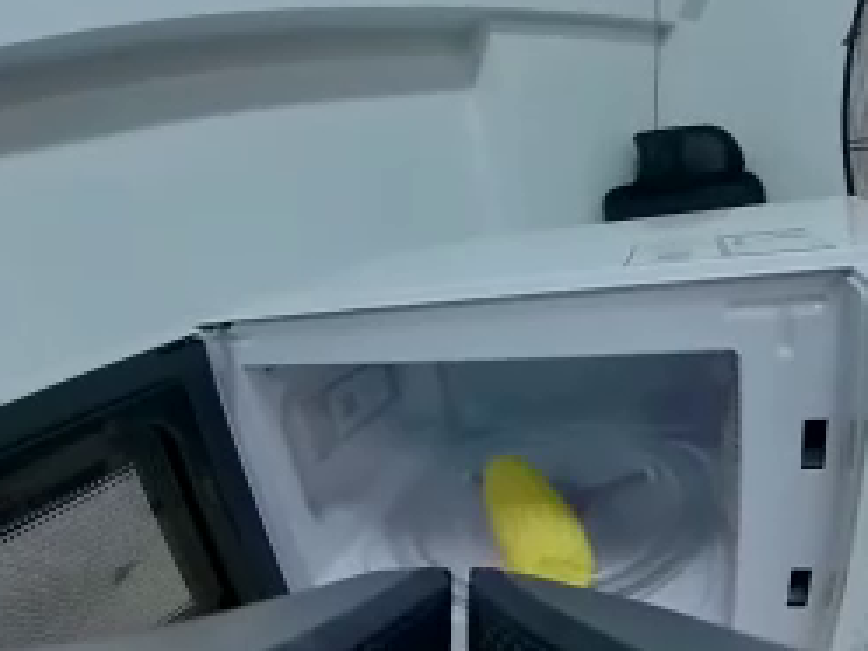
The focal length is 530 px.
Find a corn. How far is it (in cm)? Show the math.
Location: (537, 519)
Edges: (491, 534), (576, 513)
Apparent size = √((576 − 491)² + (534 − 513)²) = 88 px
Actual size ≈ 5.7 cm
Distance from the camera = focal length × actual size ÷ apparent size = 530 × 5.7 ÷ 88 = 34.3 cm
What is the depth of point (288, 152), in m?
1.093
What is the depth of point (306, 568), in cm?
35.2
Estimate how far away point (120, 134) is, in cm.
91.7
